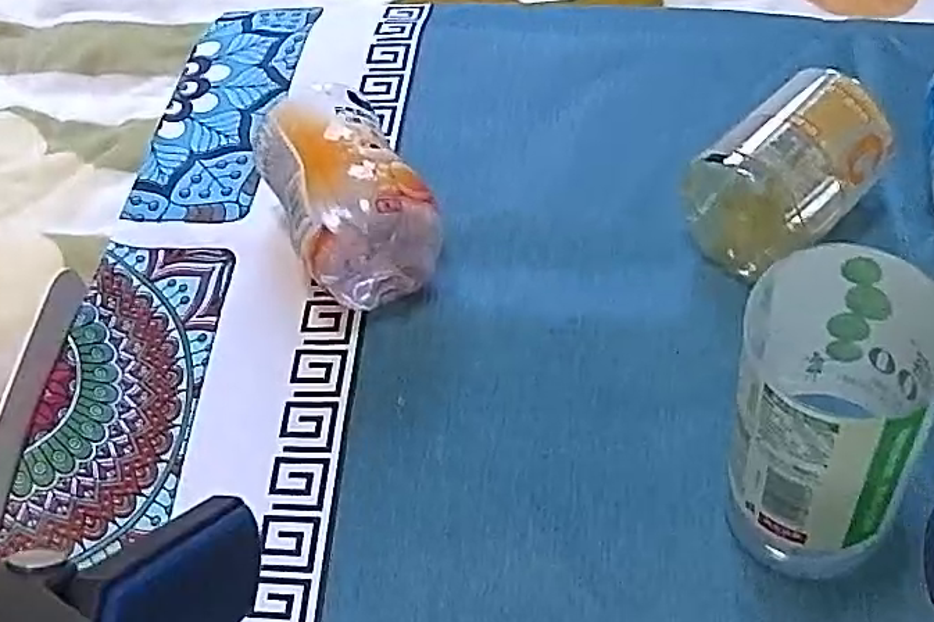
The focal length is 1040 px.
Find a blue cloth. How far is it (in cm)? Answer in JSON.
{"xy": [546, 611], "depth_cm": 34.7}
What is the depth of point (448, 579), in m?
0.356
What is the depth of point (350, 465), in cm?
38.6
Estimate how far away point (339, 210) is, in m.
0.398
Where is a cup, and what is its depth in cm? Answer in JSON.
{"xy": [847, 335], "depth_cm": 28.7}
